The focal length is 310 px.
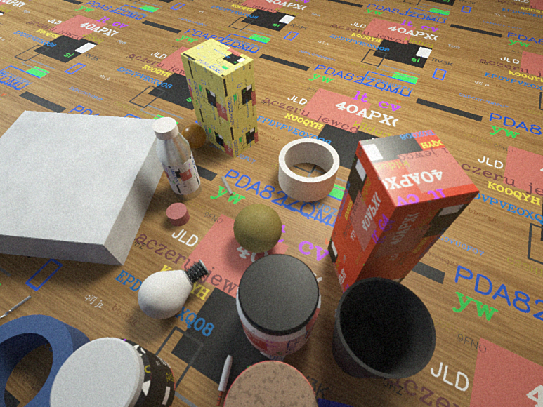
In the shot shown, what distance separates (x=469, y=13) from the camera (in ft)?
2.843

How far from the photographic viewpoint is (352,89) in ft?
2.170

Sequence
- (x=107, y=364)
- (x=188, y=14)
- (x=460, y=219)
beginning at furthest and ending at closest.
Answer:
(x=188, y=14)
(x=460, y=219)
(x=107, y=364)

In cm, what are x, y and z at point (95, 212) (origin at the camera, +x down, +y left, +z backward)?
(1.2, 23.1, -40.5)

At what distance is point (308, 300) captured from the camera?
29.5 centimetres

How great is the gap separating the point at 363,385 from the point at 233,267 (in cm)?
20.9

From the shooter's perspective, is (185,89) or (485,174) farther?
(185,89)

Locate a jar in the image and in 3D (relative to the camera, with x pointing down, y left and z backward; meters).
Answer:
(278, 303), at (0.096, -0.007, -0.293)

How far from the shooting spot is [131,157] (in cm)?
46.3

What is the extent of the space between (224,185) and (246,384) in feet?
1.027

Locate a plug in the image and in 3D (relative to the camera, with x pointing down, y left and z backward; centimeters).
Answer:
(224,378), at (19.3, 5.2, -33.7)

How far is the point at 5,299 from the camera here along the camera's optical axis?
40.0 centimetres

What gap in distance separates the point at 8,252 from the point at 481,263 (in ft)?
2.155

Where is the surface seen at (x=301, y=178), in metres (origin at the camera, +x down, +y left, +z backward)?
(-0.036, -0.044, -0.453)

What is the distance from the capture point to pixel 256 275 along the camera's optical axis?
0.310m

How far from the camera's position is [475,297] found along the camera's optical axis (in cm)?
39.5

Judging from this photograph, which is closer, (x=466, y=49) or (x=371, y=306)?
(x=371, y=306)

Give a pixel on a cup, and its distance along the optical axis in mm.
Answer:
[382,330], 348 mm

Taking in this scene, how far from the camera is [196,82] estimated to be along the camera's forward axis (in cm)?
47.2

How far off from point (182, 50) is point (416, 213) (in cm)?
72.4
